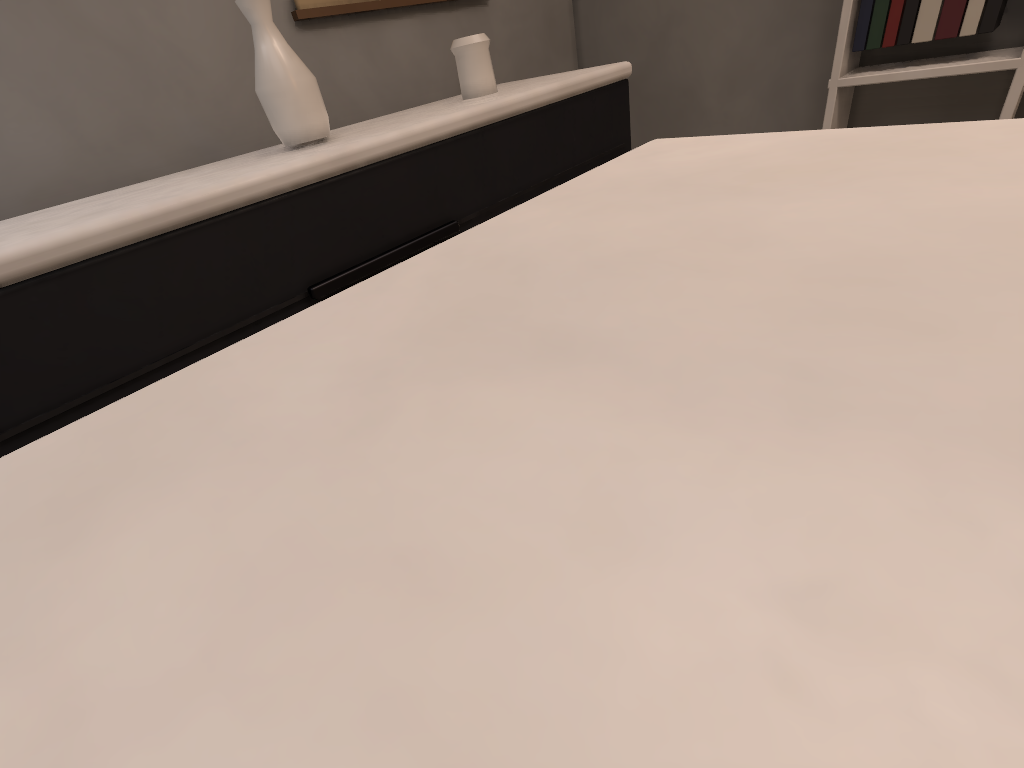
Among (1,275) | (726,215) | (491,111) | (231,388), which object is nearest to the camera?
(231,388)

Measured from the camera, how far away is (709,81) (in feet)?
7.389

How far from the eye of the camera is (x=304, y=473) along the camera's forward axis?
0.553 feet

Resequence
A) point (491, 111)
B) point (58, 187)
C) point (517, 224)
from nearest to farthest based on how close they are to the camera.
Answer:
point (517, 224), point (491, 111), point (58, 187)

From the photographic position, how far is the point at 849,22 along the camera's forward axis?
1634 millimetres

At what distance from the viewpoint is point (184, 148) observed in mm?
1505

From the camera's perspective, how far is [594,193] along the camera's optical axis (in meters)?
0.395

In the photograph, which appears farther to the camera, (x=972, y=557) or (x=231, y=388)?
(x=231, y=388)

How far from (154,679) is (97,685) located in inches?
0.61

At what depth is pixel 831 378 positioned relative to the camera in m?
0.157

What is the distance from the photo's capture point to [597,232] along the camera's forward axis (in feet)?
1.036

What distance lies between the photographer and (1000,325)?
0.163 meters

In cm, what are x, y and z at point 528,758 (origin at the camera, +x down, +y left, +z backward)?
(7.0, -0.3, -8.8)

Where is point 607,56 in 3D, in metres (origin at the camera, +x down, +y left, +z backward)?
(-1.739, -0.507, -2.510)

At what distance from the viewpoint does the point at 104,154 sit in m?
1.377

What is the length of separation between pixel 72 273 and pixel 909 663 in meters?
1.062

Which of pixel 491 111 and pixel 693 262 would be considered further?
pixel 491 111

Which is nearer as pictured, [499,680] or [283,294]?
[499,680]

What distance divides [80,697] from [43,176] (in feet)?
5.904

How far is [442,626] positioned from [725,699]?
6.2cm

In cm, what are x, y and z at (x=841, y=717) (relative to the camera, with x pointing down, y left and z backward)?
(6.0, -5.9, -8.5)

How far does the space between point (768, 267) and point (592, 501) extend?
16.6 centimetres

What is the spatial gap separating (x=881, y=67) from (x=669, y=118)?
926 mm
